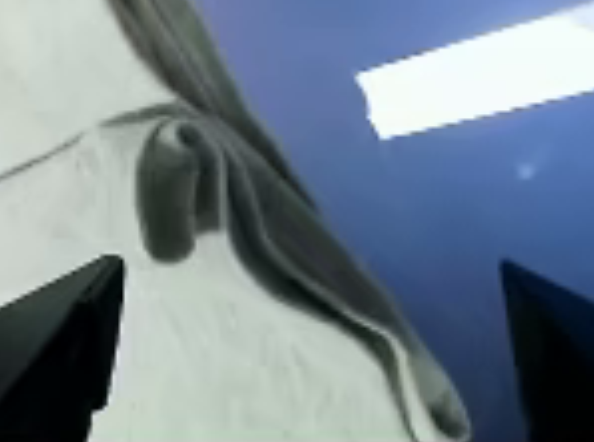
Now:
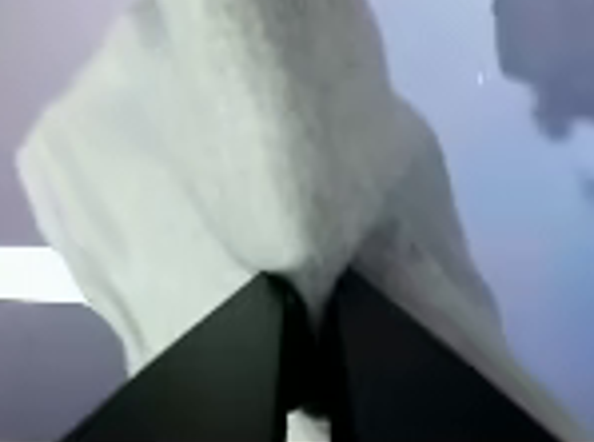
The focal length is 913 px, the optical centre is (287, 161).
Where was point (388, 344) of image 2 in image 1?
on the gripper
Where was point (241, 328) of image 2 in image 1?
on the gripper
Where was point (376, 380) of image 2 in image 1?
on the gripper
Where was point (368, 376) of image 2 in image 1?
on the gripper
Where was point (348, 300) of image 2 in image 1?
on the gripper
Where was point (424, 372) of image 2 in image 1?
on the gripper
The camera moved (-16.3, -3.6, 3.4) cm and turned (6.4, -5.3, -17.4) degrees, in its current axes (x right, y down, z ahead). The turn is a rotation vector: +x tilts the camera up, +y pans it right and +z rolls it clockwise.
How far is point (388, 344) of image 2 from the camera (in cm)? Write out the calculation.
Match in image 1: it moves with the camera, so can't triangulate
Depth ~ 12.4 cm
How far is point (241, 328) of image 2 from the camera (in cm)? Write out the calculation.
Match in image 1: it moves with the camera, so can't triangulate
Depth ~ 13.0 cm
